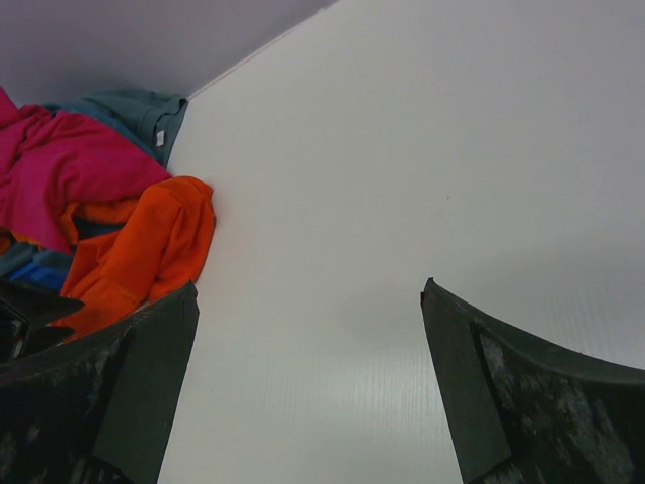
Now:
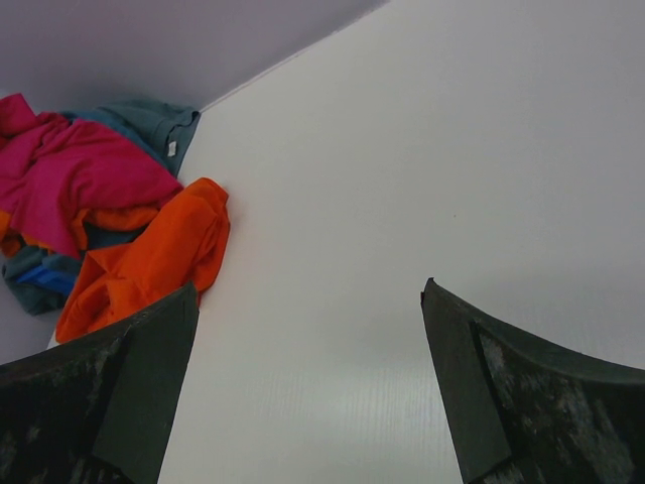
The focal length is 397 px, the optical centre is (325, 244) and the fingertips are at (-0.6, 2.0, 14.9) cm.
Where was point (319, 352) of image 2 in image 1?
[313, 344]
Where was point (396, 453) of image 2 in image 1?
[393, 444]
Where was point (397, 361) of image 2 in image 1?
[392, 350]
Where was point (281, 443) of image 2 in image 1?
[278, 438]
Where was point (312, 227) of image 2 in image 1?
[298, 218]
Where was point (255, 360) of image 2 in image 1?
[247, 354]
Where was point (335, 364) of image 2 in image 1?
[329, 356]
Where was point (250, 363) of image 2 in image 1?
[243, 358]
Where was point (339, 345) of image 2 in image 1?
[332, 336]
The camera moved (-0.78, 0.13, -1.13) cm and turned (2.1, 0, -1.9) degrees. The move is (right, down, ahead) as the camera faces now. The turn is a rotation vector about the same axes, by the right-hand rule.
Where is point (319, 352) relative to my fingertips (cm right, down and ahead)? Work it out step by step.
Same point in image 1: (313, 344)
Lens distortion: small
Corrected for the turn = (313, 344) rotated by (-2.1, 0, 1.9) degrees = (309, 359)
Parallax in x = 309 - 319 = -10 px
Pixels from centre = 309 - 325 = -16 px
Depth = (focal length · move right - pixels from centre · move ahead) / parallax = (397 · (-0.78) - (-16) · (-1.13)) / (-10) = (-309.66 - 18.08) / (-10) = -327.74 / (-10) = 32.8 cm
Right of the camera = (x - centre x) · depth / focal length = (319 - 325) · 32.8 / 397 = -0.5 cm
Down from the camera = (y - centre y) · depth / focal length = (352 - 244) · 32.8 / 397 = 8.9 cm
Offset = (right, down, depth) - fingertips = (-0.5, 8.9, 32.8) - (-0.6, 2.0, 14.9) = (0.1, 6.9, 17.9) cm
Would closing now pinch that exact spot? no
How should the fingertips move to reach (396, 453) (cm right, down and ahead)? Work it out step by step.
Same point in image 1: (393, 444)
Lens distortion: small
Corrected for the turn = (393, 444) rotated by (-2.1, 0, 1.9) degrees = (387, 465)
Parallax in y = 465 - 453 = 12 px
Pixels from centre = 465 - 244 = 221 px
Depth = (focal length · move down - pixels from centre · move ahead) / parallax = (397 · 0.13 - 221 · (-1.13)) / 12 = (51.61 - (-249.73)) / 12 = 301.34 / 12 = 25.1 cm
Right of the camera ≈ 4.6 cm
Down from the camera ≈ 13.3 cm
Offset = (right, down, depth) - fingertips = (4.6, 13.3, 25.1) - (-0.6, 2.0, 14.9) = (5.2, 11.3, 10.2) cm
Would closing now pinch that exact spot? no
